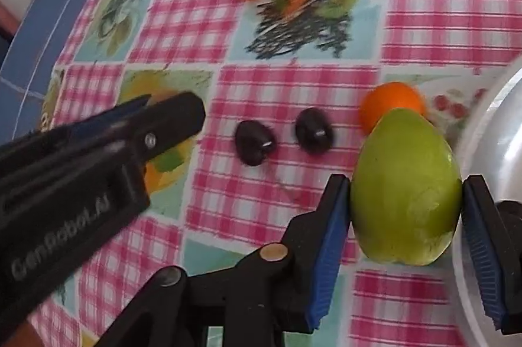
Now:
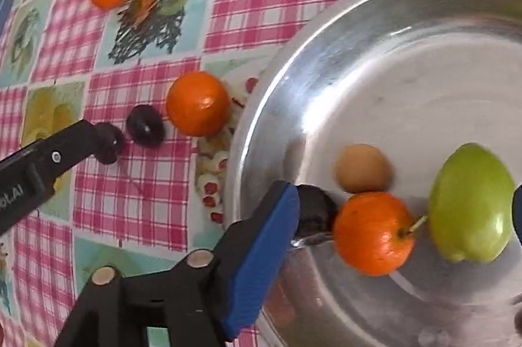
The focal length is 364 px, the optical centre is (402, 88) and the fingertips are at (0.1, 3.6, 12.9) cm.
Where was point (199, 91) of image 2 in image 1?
[404, 103]
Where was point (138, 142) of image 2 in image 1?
[302, 147]
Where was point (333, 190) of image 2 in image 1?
out of view
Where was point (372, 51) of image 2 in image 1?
out of view
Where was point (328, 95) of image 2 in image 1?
out of view
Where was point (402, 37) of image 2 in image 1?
out of view
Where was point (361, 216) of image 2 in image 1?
out of view
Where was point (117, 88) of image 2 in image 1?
[262, 85]
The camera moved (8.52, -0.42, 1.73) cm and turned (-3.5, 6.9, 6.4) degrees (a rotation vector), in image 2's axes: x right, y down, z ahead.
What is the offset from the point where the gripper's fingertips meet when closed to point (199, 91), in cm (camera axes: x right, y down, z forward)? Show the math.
Match in image 1: (404, 103)
Lens distortion: too large to triangulate
Estimated depth ≈ 16.8 cm
Right of the camera ≈ -10.5 cm
Down from the camera ≈ 0.1 cm
From the fingertips = (right, down, depth) - fingertips = (-10.5, 0.1, 16.8) - (0.1, 3.6, 12.9) = (-10.6, -3.5, 3.9) cm
If I closed now, would that point be between the fingertips? no
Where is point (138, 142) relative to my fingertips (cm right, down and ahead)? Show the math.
Match in image 1: (302, 147)
Lens distortion: too large to triangulate
Estimated depth ≈ 17.8 cm
Right of the camera ≈ -16.1 cm
Down from the camera ≈ 3.3 cm
From the fingertips = (right, down, depth) - fingertips = (-16.1, 3.3, 17.8) - (0.1, 3.6, 12.9) = (-16.2, -0.3, 4.9) cm
If I closed now, would that point be between the fingertips? no
